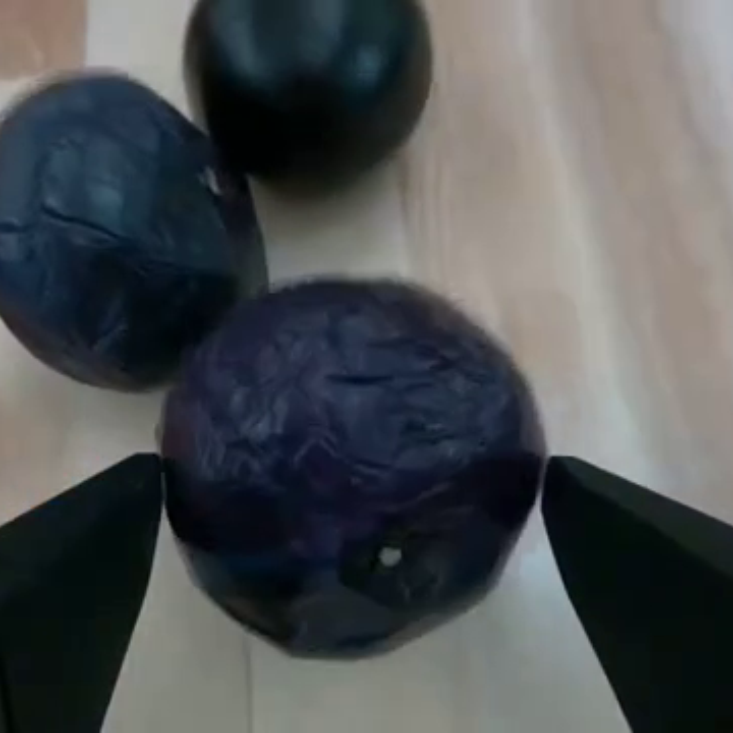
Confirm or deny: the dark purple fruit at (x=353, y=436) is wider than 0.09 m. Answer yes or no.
no

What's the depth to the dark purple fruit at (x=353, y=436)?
approximately 9.1 cm

